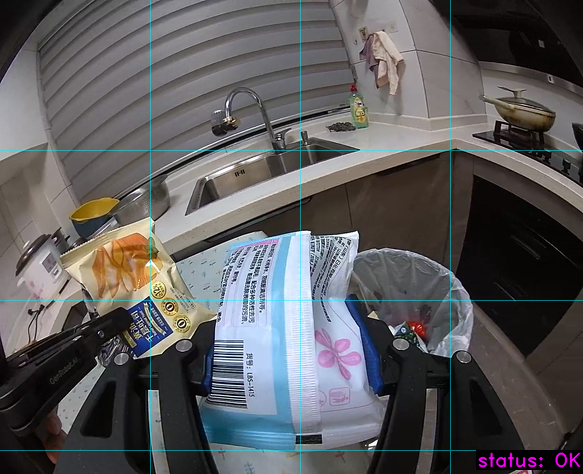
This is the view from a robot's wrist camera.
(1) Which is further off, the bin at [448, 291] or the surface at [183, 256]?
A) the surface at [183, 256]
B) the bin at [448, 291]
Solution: A
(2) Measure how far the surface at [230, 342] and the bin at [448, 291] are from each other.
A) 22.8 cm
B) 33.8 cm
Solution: B
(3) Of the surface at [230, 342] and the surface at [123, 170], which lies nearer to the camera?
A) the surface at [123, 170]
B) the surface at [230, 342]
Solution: B
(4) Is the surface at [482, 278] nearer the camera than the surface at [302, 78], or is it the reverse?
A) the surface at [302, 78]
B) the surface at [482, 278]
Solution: B
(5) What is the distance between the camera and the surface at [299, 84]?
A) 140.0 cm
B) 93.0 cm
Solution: B
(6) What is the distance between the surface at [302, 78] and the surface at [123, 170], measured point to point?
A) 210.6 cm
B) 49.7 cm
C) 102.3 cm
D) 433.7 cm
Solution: C
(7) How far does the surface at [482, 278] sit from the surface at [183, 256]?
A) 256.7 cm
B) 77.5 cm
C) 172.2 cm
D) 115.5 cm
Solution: D
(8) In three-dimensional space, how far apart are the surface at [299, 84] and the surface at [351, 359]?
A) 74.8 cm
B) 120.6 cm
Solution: B
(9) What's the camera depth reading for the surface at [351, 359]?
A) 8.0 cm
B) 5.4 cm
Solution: A
